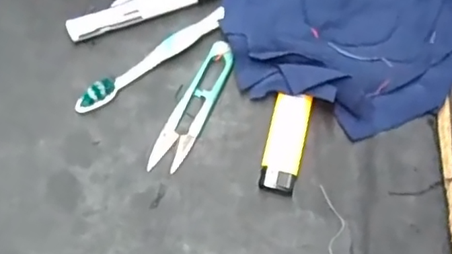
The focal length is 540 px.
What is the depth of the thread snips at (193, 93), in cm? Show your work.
Endpoints: (223, 41), (150, 171)
Physical size ≈ 10.3 cm
Size in the image = √((223 - 150)² + (171 - 41)²) = 149 px
Depth = focal length × physical size / size in the image = 540 × 10.3 / 149 = 37.3 cm
